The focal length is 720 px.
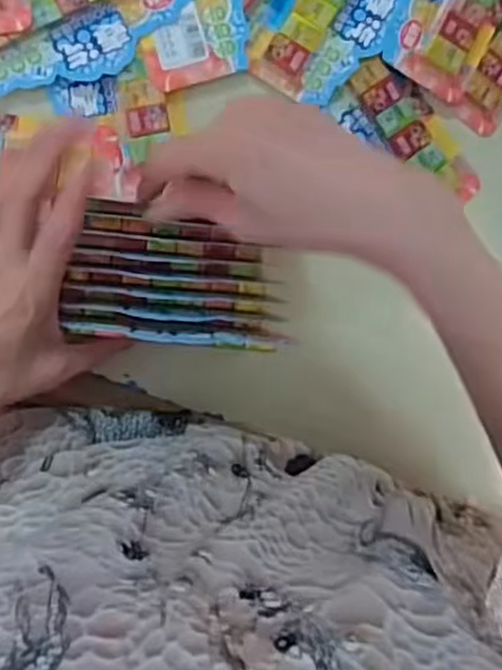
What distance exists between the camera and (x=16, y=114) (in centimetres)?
40.9

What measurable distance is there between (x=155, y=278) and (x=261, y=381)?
117 mm

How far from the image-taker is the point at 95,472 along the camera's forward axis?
38.3cm

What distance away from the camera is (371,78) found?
0.447m

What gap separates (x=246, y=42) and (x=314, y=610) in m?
0.315

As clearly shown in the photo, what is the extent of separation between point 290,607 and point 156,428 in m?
0.180

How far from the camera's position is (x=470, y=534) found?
46.0cm

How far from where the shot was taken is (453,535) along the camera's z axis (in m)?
0.458

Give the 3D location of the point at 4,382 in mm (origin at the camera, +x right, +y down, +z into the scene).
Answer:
(-123, 21, 370)

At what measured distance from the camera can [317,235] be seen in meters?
0.313

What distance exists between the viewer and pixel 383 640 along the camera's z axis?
9.90 inches

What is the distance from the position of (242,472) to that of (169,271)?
0.379 feet

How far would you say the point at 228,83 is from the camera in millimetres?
438

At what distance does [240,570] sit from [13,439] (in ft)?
0.620

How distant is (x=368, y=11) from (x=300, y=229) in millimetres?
211

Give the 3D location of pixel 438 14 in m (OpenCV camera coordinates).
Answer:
(0.124, -0.209, 0.442)

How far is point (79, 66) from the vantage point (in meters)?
0.405

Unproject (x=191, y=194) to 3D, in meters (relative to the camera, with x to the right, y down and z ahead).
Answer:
(-0.030, -0.071, 0.354)
